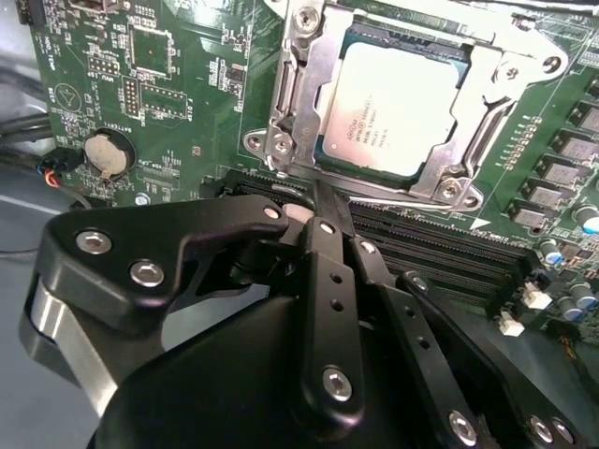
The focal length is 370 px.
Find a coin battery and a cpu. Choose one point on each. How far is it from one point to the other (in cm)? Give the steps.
Coin battery: pixel (106, 154), depth ≈ 16.8 cm
Cpu: pixel (398, 104), depth ≈ 13.1 cm
Difference across the image ≈ 12.4 cm
Depth difference = 16.8 - 13.1 = 3.7 cm
Distance = sqrt(difference across the image^2 + depth difference^2) = sqrt(12.4^2 + 3.7^2) = 12.9 cm
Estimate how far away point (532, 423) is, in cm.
7.8
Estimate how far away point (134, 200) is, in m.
0.19
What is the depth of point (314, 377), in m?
0.06
